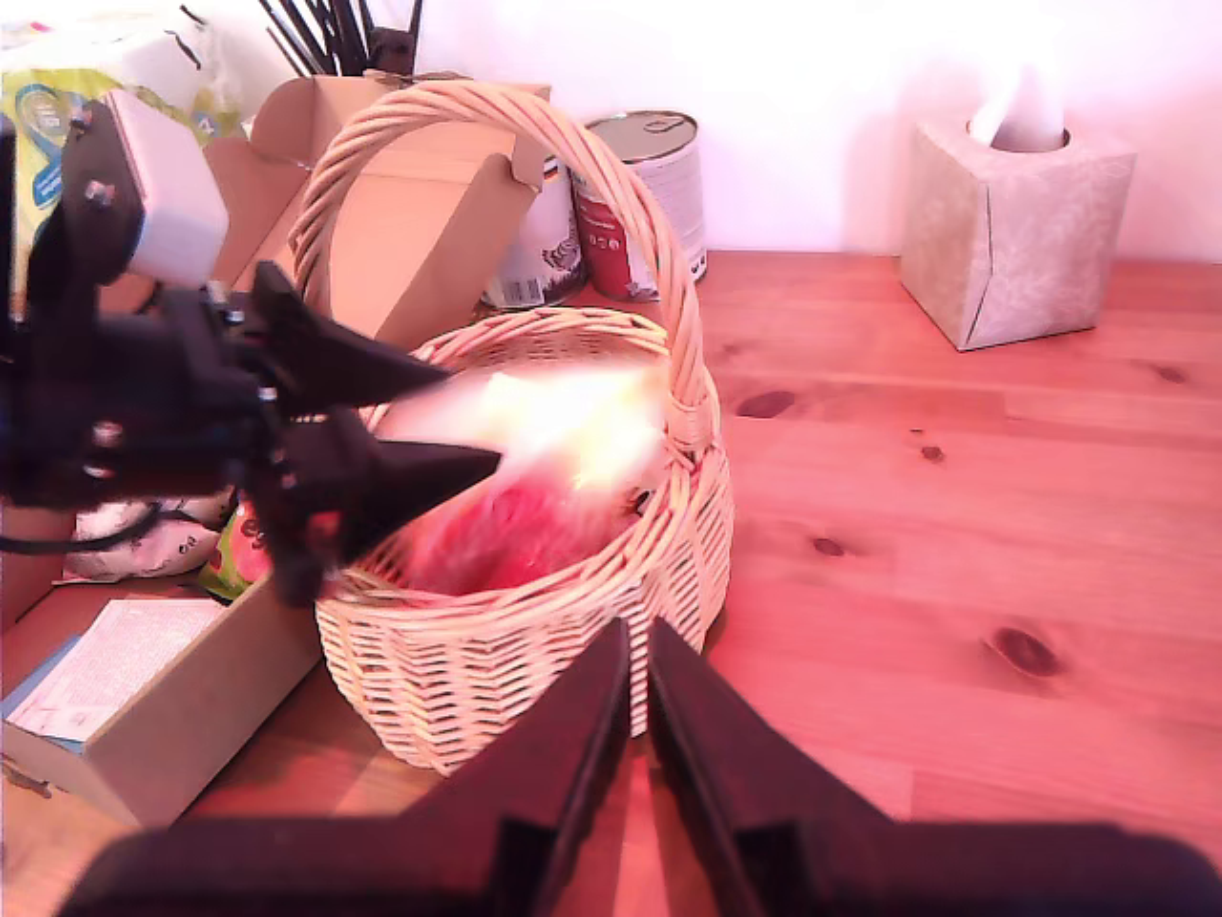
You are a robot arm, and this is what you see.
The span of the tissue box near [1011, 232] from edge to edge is 13.8cm.
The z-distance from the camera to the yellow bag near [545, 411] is 41.3cm.
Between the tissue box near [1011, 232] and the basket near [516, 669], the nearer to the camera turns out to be the basket.
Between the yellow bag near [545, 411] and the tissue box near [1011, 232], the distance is 32.5cm.
